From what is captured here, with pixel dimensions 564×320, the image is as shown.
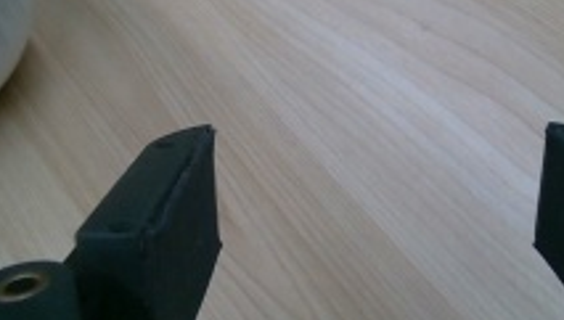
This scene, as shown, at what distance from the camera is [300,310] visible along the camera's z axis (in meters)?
0.195

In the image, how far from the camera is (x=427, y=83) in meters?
0.225

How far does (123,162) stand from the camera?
22.5 cm

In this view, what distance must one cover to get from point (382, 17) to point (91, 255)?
197mm

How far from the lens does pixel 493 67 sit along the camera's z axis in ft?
0.735

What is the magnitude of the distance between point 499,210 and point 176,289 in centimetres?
15.2

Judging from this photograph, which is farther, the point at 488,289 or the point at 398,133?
the point at 398,133

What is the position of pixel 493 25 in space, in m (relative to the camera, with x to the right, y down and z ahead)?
(0.089, -0.057, 0.233)

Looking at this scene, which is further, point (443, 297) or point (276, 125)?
point (276, 125)

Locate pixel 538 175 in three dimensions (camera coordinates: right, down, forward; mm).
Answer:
(94, 6, 204)

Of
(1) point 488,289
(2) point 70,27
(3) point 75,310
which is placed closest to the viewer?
(3) point 75,310

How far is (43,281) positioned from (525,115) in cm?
19.2

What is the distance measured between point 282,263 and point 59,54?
134mm

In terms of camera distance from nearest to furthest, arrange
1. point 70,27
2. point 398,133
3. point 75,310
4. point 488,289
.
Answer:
1. point 75,310
2. point 488,289
3. point 398,133
4. point 70,27

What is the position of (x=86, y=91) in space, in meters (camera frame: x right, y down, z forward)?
(-0.080, -0.029, 0.242)

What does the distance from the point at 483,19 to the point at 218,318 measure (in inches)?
6.24

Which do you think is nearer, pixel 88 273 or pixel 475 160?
pixel 88 273

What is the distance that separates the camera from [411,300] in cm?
19.2

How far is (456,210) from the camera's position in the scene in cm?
20.2

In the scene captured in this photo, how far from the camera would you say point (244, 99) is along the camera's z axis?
0.759 feet

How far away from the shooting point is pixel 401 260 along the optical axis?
0.198m

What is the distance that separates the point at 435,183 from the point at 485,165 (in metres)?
0.020

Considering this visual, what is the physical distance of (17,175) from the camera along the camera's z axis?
22.8 cm
